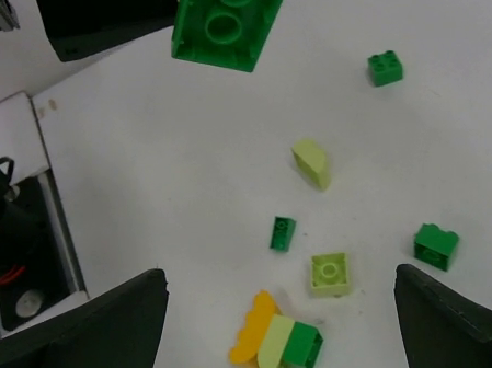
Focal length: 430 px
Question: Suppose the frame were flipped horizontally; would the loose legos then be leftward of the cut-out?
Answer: yes

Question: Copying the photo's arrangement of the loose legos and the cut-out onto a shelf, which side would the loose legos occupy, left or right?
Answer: right

